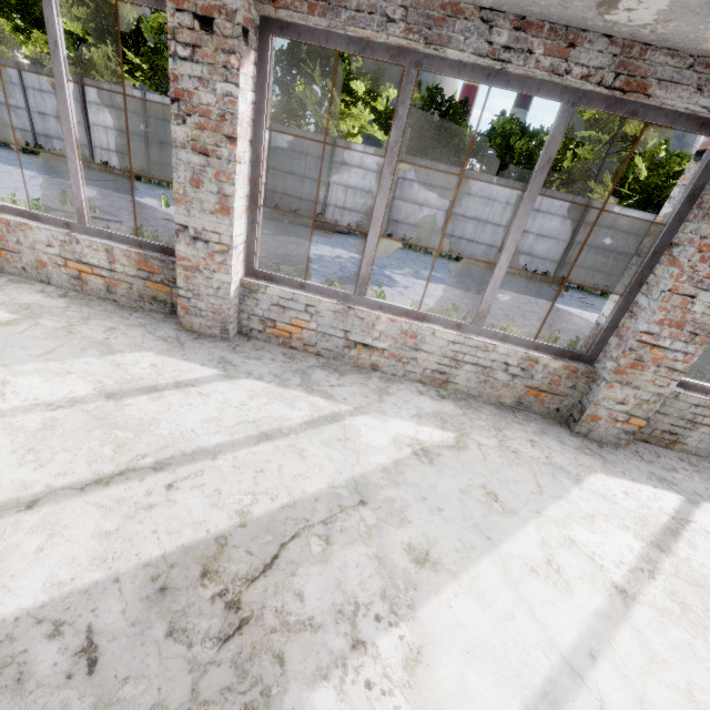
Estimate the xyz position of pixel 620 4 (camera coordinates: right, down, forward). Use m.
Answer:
(1.61, -2.12, 2.15)

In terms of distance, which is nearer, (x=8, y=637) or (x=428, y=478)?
(x=8, y=637)

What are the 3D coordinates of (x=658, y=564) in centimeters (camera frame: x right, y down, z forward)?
(222, 153, 260)

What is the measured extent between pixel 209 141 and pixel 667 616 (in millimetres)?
4867

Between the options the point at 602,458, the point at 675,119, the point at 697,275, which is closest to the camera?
the point at 675,119

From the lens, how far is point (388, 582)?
2080 mm

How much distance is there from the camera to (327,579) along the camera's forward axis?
203cm

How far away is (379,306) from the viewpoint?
387 cm

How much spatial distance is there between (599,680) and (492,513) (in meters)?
1.00

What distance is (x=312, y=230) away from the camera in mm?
15914

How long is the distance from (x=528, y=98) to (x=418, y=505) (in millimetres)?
98978

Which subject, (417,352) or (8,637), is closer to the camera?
(8,637)

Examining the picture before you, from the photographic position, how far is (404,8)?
2.64 metres

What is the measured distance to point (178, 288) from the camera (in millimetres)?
3795

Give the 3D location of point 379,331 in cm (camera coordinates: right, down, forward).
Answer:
(27, -26, 387)

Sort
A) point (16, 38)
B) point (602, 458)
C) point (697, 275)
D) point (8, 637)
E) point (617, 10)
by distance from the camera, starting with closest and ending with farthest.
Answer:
point (8, 637), point (617, 10), point (697, 275), point (602, 458), point (16, 38)

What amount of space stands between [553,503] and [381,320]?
2.27 meters

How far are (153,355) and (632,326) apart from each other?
4.62m

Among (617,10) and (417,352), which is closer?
(617,10)

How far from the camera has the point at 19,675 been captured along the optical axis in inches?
57.2

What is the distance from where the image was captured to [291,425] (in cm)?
305

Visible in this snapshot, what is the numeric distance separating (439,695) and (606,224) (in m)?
19.4

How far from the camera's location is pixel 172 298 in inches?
161
